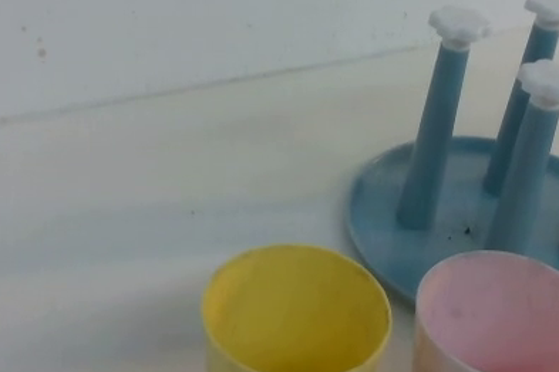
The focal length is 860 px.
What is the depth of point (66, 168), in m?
0.520
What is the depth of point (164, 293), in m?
0.448
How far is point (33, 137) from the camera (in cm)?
54.0
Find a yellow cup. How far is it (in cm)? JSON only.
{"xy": [297, 317], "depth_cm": 38.4}
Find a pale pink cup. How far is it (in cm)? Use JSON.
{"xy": [508, 331], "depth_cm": 38.5}
